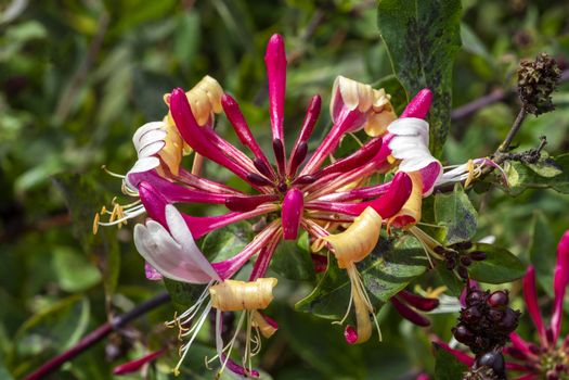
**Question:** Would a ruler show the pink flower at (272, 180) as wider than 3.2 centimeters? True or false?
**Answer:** True.

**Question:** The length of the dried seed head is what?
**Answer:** About 1.4 centimeters.

